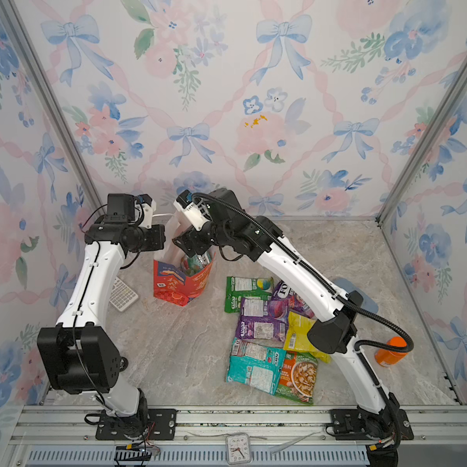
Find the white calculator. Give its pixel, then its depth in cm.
(122, 296), 98.0 cm
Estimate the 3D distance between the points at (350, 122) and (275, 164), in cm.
27.8
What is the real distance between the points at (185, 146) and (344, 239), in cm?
71.1
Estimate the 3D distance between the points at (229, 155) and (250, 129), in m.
0.123
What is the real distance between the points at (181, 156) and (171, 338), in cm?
63.2
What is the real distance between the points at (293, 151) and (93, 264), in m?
0.799
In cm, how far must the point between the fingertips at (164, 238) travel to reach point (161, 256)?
5.6
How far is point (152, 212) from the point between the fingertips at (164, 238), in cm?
10.9
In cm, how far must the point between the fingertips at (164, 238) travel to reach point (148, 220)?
11.1
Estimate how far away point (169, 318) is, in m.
0.950
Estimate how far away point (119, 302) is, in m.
0.962
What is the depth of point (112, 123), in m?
0.952
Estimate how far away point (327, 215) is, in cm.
127.4
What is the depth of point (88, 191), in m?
1.114
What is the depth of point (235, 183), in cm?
114.1
